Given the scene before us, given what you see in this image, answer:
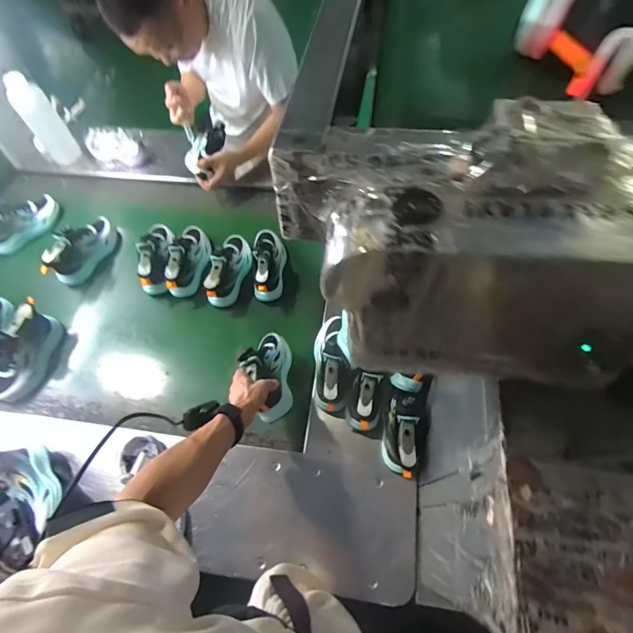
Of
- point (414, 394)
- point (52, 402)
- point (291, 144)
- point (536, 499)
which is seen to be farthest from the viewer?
point (52, 402)

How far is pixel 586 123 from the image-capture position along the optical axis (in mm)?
248

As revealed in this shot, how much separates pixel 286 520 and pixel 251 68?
1.14 m

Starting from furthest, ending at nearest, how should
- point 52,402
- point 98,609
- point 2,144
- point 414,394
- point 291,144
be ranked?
point 2,144 > point 52,402 > point 414,394 > point 291,144 > point 98,609

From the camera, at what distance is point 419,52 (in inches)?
18.73

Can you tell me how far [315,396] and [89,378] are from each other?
591 mm

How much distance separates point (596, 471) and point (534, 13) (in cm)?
42.8

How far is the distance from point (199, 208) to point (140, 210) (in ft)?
0.58

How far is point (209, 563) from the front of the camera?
2.302ft

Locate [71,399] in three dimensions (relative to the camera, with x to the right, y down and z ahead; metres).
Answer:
(-0.588, 0.201, 0.886)

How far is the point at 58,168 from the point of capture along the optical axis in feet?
4.28

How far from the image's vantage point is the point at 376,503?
73.2 centimetres

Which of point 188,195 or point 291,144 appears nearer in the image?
point 291,144

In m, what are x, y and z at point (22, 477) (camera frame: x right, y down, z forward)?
(-0.550, 0.303, 0.686)

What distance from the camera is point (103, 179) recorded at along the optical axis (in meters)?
1.14

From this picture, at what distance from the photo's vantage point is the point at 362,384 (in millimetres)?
745

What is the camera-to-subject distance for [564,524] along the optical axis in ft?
1.16

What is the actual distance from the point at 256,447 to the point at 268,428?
0.178 ft

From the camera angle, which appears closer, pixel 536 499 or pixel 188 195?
pixel 536 499

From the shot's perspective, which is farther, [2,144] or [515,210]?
[2,144]

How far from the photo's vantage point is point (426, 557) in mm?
632

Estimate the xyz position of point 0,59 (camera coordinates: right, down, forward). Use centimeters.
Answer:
(-87.5, -71.2, 105.9)

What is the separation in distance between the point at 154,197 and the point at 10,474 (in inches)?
32.49
